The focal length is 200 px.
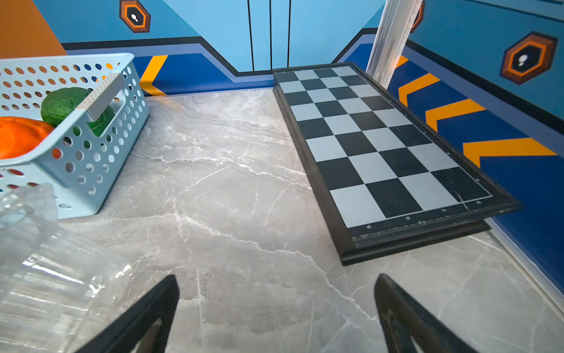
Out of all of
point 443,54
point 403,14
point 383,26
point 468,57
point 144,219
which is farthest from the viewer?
point 383,26

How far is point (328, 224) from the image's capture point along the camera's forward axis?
19.5cm

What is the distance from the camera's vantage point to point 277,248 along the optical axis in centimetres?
18.5

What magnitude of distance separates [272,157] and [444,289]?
0.208m

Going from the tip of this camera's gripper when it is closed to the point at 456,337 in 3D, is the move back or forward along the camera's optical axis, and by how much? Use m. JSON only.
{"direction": "back", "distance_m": 0.035}

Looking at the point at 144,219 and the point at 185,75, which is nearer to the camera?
the point at 144,219

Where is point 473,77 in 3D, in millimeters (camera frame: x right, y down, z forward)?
(264, -119, 264)

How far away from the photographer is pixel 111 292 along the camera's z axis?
0.528 feet

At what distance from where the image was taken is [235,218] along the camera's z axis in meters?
0.205

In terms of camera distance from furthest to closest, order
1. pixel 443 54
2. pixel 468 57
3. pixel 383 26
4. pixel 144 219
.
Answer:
pixel 383 26, pixel 443 54, pixel 468 57, pixel 144 219

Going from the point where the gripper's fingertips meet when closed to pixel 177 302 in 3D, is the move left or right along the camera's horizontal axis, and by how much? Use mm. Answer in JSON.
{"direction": "left", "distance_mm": 49}

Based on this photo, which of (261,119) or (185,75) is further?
(185,75)

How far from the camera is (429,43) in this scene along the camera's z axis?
1.055 ft

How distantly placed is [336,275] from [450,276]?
0.098m

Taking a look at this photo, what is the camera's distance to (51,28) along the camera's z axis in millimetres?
318

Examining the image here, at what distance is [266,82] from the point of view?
0.426m

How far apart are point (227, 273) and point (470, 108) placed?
1.193 ft

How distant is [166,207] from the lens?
0.700ft

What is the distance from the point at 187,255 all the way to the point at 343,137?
20.1cm

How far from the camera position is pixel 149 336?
8.0cm

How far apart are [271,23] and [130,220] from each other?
36.7cm

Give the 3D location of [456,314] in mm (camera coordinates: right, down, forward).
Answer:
(138, 101, 152)

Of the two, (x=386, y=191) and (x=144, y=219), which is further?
(x=144, y=219)

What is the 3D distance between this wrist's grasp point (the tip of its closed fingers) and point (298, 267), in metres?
0.085

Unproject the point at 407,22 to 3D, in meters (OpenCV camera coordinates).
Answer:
(0.234, -0.250, 0.351)

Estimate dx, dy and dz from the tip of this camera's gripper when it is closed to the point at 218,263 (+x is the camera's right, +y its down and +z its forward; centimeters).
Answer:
(-5.2, 2.4, 8.1)

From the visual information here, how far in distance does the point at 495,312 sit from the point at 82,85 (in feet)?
1.756
